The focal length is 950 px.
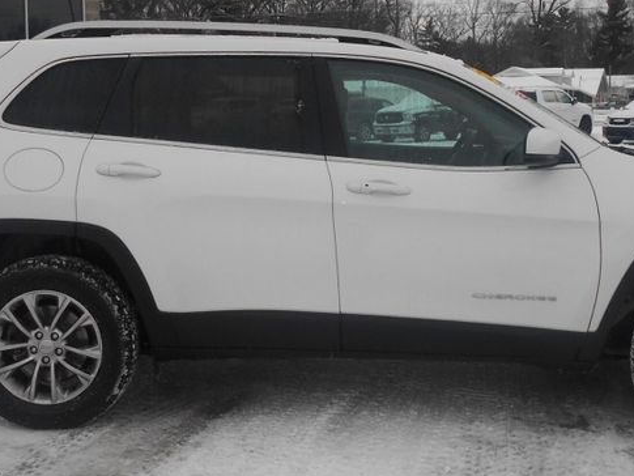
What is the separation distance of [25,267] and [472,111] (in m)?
2.01

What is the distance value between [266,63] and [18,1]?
15.5 metres

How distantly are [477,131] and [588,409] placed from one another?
4.76 ft

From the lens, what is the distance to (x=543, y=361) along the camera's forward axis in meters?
4.04

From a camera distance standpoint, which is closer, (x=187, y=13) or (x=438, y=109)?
(x=438, y=109)

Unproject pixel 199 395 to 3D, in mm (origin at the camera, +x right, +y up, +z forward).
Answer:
(-576, -773, 4714)

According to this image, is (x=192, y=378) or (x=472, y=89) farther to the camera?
(x=192, y=378)

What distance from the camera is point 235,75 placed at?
416cm

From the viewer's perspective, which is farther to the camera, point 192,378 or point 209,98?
point 192,378

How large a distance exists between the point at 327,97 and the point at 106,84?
38.5 inches

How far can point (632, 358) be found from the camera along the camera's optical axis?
4.05m

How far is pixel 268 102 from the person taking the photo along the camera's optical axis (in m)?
4.12

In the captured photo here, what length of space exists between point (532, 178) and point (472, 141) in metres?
0.30

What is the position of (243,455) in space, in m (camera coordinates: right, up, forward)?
(-0.29, -0.88, 3.87)

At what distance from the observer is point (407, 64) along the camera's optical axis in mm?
4117

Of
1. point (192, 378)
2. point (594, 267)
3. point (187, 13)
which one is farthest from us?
point (187, 13)

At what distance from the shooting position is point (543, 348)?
13.1 ft

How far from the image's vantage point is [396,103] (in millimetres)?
4101

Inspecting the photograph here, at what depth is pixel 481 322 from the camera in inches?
156

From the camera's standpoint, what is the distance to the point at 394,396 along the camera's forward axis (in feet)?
15.1

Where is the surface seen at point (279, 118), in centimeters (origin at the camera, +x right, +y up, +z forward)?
(-16, 52, 410)

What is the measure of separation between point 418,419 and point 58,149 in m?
1.98

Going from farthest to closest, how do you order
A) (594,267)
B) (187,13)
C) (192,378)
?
(187,13)
(192,378)
(594,267)
